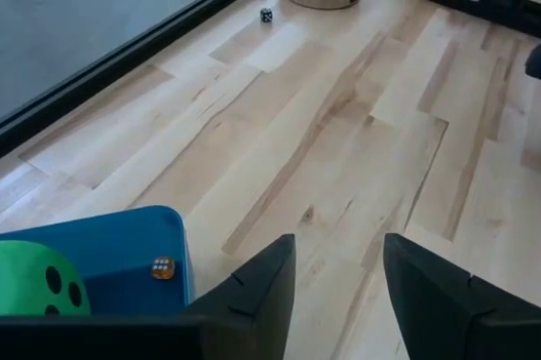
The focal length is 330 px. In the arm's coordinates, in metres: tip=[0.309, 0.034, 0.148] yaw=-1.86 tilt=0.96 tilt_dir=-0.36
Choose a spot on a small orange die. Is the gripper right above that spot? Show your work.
Small orange die: at (163, 263)
Spot straight below the gripper: (304, 341)
Error right in the image ≈ -0.110 m
Error up in the image ≈ 0.051 m
Image right, in the arm's axes = (cos(yaw), sin(yaw)) = (cos(-1.86), sin(-1.86)) = (-0.285, -0.958)
Image up, in the arm's axes = (-sin(yaw), cos(yaw)) = (0.958, -0.285)
Move = error right · image right + error up · image up = -0.110 · (-0.285, -0.958) + 0.051 · (0.958, -0.285) = (0.080, 0.091) m
Goal = tip + move = (0.309, 0.034) + (0.080, 0.091) = (0.389, 0.125) m
Distance to move = √(0.080² + 0.091²) = 0.121 m
Lined up (within 0.02 m)? 0.121 ≥ 0.02, so no
